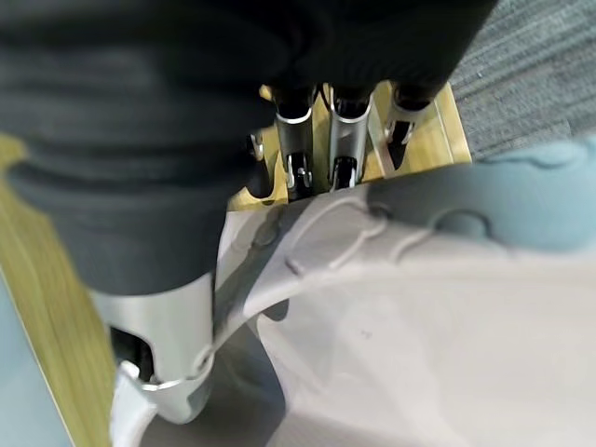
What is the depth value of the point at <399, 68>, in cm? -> It's 7.8 centimeters away.
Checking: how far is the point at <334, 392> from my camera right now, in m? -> Looks like 0.170 meters.
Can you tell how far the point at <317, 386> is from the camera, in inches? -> 6.6 inches from the camera.
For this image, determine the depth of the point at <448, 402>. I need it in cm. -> It's roughly 16.9 centimeters from the lens.
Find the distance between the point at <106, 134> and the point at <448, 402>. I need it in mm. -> 208 millimeters or so.
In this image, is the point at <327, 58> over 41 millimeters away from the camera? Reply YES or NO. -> YES
